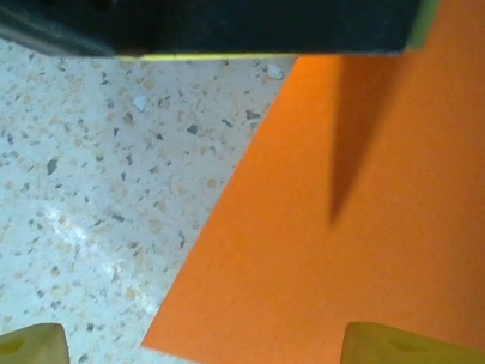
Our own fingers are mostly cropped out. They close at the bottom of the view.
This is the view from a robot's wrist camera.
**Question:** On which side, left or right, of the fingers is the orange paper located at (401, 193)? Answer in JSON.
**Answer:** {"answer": "right"}

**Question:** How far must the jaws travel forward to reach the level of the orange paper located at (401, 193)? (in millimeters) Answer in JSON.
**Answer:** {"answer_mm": 39}

